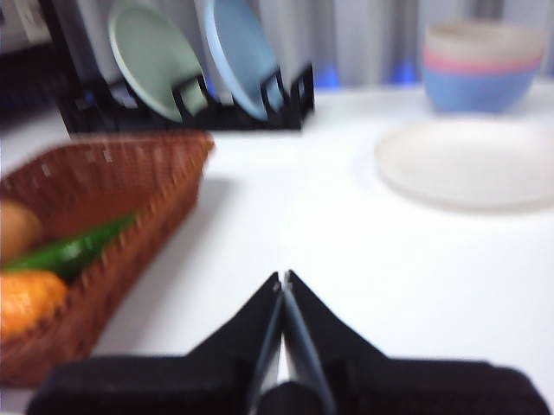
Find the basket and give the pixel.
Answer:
(96, 191)

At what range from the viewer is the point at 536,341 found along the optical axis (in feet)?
0.773

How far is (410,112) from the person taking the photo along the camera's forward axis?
628mm

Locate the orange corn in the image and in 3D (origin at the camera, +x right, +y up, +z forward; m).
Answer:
(26, 303), at (-0.156, -0.059, 0.237)

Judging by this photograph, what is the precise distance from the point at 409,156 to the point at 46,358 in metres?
0.402

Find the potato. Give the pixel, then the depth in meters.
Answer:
[16,230], 0.300 meters

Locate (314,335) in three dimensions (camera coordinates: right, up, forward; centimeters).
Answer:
(0.7, -2.9, 8.7)

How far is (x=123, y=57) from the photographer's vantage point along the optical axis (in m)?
0.577

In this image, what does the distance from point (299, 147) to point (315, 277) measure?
0.283 meters

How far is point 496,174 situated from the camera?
407mm

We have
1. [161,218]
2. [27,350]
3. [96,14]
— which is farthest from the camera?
[96,14]

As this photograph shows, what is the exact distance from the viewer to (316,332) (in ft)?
0.291

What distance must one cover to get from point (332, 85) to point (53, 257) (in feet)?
2.201

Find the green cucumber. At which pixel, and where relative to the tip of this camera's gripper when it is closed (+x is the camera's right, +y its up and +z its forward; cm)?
(70, 251), offset (-16.0, -0.8, 16.1)

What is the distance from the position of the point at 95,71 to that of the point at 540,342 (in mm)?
968

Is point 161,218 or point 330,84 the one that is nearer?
point 161,218

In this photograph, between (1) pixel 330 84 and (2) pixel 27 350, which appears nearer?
(2) pixel 27 350

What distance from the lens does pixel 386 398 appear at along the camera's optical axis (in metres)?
0.053

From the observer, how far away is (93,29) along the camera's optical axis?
0.830 meters

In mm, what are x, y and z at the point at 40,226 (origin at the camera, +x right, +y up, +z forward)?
(-201, -16, 324)

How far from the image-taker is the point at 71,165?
0.446 m
